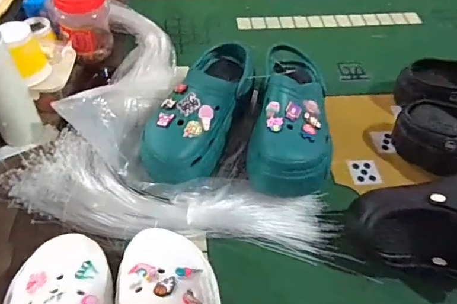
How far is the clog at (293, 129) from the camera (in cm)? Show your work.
Edges: (296, 48), (268, 194)
True size: about 22.5 cm
Apparent size = sqrt((296 - 268)^2 + (194 - 48)^2) = 149 px
Focal length: about 430 px
Depth = focal length * true size / apparent size = 430 * 22.5 / 149 = 64.9 cm
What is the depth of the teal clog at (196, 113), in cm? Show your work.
Edges: (229, 43), (164, 182)
True size: about 23.5 cm
Apparent size = sqrt((229 - 164)^2 + (182 - 43)^2) = 153 px
Depth = focal length * true size / apparent size = 430 * 23.5 / 153 = 66.0 cm
